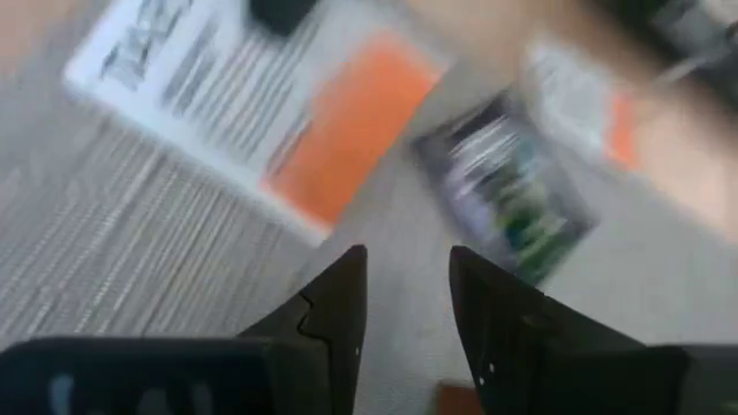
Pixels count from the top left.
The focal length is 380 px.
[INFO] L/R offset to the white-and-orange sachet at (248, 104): Left by 4.9 centimetres
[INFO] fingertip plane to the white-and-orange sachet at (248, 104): 2.6 centimetres
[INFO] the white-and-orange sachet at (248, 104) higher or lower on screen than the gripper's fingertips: Higher
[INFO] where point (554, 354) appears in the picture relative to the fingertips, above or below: Below
